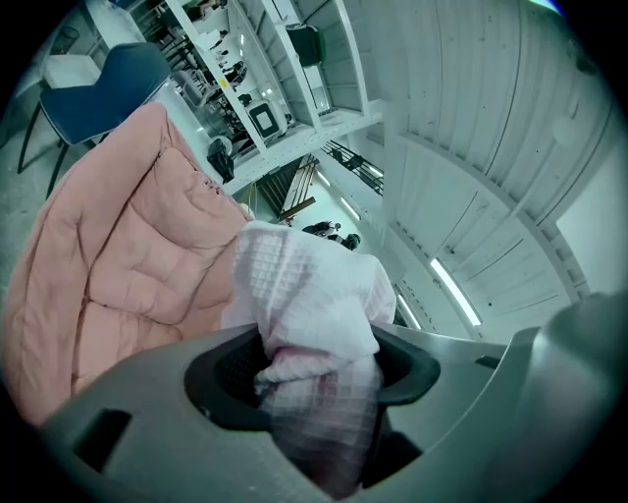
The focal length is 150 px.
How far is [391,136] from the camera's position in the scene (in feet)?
5.348

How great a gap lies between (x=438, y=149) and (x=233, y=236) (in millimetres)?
2187

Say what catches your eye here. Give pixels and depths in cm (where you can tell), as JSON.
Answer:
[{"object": "cloth", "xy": [307, 295], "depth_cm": 8.0}, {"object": "seat", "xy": [123, 266]}]

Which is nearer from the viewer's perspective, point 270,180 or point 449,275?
point 449,275

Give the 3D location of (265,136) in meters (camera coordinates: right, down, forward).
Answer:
(-0.356, -0.835, 0.914)

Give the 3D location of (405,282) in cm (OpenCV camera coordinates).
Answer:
(283.4, 103.9, 407.2)

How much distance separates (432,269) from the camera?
7.862ft

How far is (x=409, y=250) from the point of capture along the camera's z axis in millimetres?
2818

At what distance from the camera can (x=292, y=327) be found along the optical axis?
73mm

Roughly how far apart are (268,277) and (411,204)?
304.0 cm

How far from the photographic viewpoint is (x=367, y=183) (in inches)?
156.30

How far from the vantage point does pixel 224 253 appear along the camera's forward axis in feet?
1.617

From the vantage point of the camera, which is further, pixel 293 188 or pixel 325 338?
pixel 293 188

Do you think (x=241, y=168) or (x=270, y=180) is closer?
(x=241, y=168)

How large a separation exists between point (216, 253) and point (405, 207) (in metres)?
3.128

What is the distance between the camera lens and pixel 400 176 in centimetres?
219.6

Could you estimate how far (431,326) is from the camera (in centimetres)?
333.3

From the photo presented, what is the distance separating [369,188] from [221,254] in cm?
397.1
